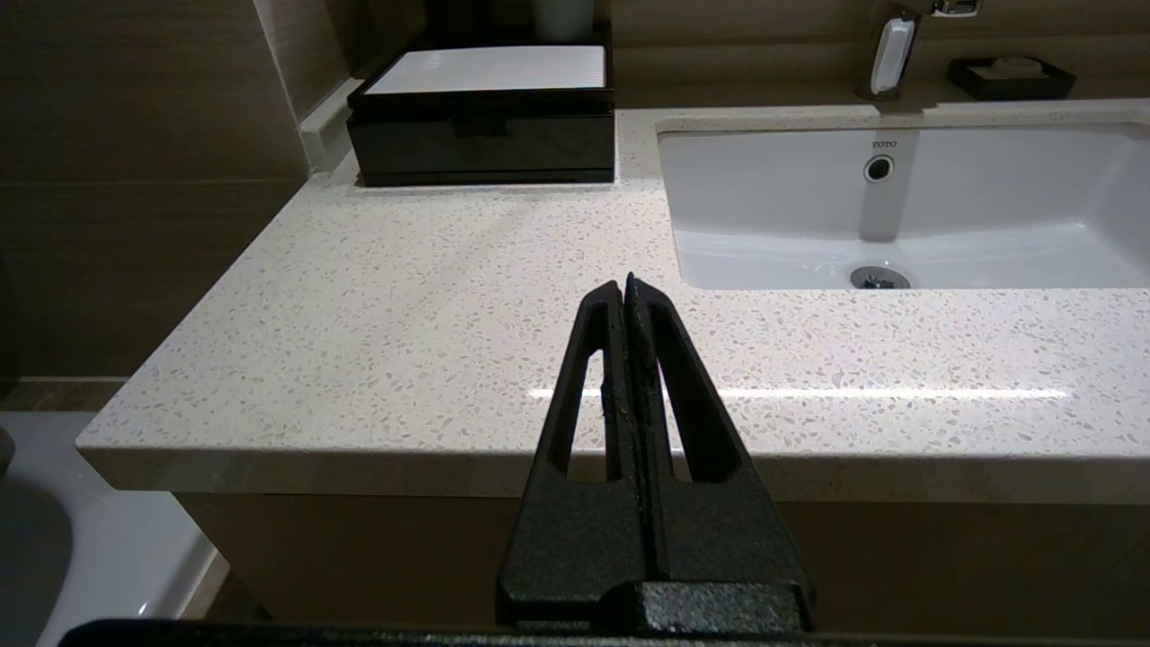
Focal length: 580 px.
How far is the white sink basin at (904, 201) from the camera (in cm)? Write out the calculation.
Physical span ≈ 15.3 cm
Opposite edges: (904, 129), (905, 276)
Span in the image = sqrt((905 - 904)^2 + (276 - 129)^2) = 147 px
Distance from the camera = focal length * physical span / span in the image = 580 * 15.3 / 147 = 60.4 cm
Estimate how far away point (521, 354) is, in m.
0.327
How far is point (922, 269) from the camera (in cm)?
62.3
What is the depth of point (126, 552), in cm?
51.2
